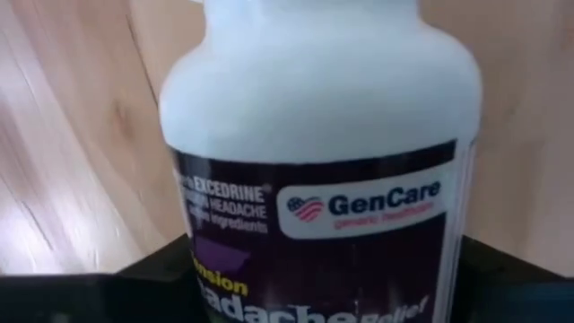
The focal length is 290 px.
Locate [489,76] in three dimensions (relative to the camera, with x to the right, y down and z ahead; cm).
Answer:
(7.2, -3.1, 10.3)

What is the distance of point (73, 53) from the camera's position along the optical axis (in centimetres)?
11.2

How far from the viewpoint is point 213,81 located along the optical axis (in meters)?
0.052

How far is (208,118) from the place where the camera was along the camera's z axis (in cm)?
5.1

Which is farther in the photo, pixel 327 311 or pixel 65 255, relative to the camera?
pixel 65 255

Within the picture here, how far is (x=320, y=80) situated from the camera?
0.157ft

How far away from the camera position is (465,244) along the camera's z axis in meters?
0.072

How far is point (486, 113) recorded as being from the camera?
10.7 centimetres

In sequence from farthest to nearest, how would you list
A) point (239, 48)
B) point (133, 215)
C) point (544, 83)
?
point (133, 215) → point (544, 83) → point (239, 48)

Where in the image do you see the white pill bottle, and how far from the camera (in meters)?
(313, 117), 0.047 meters

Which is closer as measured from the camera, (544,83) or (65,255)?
(544,83)

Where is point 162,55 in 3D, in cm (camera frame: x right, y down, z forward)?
(-4.8, -4.1, 11.0)

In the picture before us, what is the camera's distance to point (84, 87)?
117mm

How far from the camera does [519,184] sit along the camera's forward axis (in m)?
0.118

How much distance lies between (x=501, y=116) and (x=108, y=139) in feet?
0.522

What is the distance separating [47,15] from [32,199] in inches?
3.43

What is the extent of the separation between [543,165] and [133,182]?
0.173 meters

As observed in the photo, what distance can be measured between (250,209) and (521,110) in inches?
4.40
